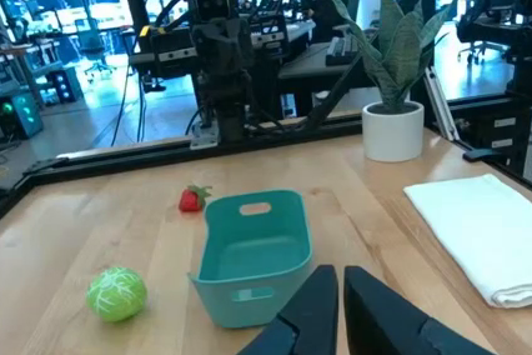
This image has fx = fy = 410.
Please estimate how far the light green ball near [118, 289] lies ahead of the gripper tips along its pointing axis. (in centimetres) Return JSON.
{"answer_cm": 21.7}
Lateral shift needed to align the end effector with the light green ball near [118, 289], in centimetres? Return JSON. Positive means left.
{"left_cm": 17.7}
